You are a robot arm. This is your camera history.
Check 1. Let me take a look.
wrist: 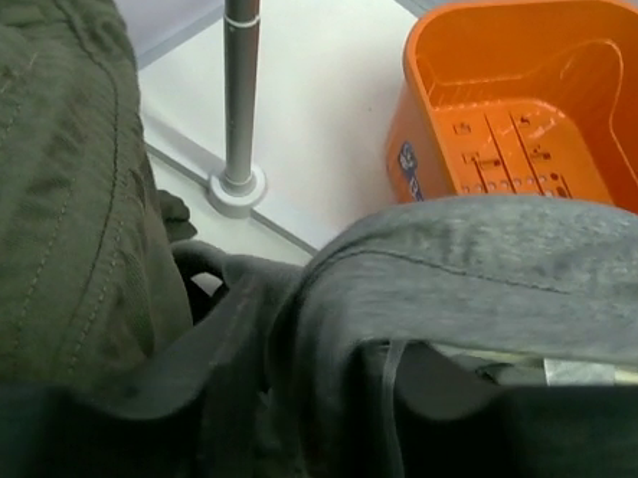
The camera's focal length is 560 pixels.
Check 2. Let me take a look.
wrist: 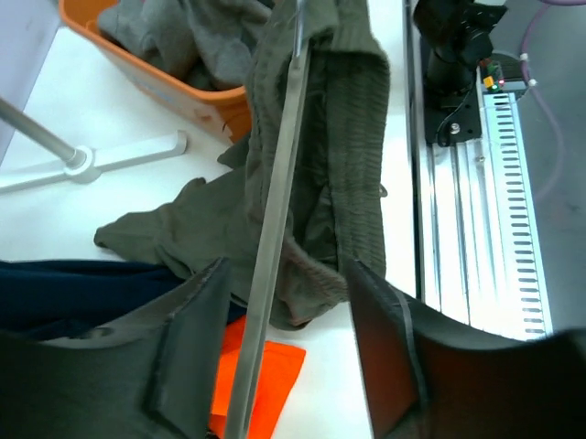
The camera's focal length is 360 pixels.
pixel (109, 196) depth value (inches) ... 22
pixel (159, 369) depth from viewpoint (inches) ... 3
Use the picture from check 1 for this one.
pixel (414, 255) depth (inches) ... 5
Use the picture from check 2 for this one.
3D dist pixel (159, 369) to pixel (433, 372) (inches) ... 2
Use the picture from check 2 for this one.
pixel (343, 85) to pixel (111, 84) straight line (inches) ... 22
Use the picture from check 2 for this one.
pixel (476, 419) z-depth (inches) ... 2
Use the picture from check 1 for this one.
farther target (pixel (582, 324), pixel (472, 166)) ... pixel (472, 166)
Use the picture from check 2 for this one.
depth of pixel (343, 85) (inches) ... 10
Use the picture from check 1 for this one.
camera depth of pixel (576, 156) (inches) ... 25
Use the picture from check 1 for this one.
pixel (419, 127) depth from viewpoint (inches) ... 19
